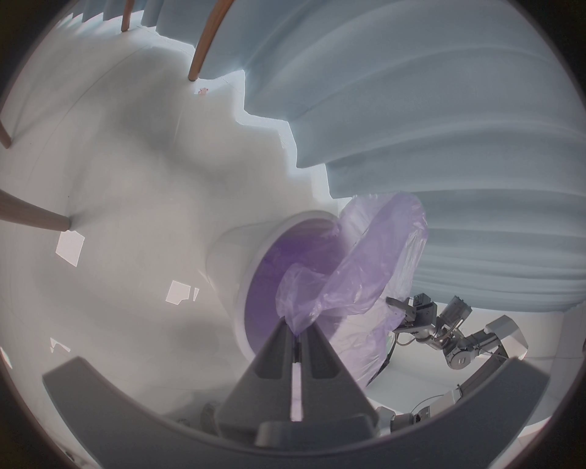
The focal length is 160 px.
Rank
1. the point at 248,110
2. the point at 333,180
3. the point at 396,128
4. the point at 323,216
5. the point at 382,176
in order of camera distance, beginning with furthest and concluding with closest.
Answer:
the point at 333,180 > the point at 382,176 > the point at 248,110 > the point at 396,128 > the point at 323,216

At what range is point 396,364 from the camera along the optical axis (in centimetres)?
143.9

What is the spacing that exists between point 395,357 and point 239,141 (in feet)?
8.536

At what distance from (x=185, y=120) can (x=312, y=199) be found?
1.424 ft

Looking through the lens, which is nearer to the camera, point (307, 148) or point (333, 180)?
point (307, 148)

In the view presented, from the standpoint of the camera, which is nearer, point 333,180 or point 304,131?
point 304,131

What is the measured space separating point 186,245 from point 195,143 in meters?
0.223

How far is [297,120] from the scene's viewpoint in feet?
1.220

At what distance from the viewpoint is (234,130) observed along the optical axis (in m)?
0.340

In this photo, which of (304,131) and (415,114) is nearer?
(415,114)

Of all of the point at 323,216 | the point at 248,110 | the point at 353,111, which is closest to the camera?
the point at 323,216

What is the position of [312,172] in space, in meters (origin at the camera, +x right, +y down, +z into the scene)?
(0.071, -0.222, 0.537)

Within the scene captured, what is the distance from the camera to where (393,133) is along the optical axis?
23.1 centimetres

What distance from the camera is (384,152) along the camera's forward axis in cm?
36.1

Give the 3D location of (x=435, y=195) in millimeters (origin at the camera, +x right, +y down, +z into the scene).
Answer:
(471, -131, 402)

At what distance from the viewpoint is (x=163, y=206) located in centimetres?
25.7

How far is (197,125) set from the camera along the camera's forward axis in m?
0.279

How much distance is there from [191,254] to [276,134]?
39.7 cm

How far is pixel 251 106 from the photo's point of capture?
0.300 m

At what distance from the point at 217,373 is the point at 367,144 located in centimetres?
67.8

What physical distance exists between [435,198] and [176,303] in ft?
2.569

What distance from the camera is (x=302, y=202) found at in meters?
0.510

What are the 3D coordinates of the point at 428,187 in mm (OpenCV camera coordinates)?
(340, -119, 313)
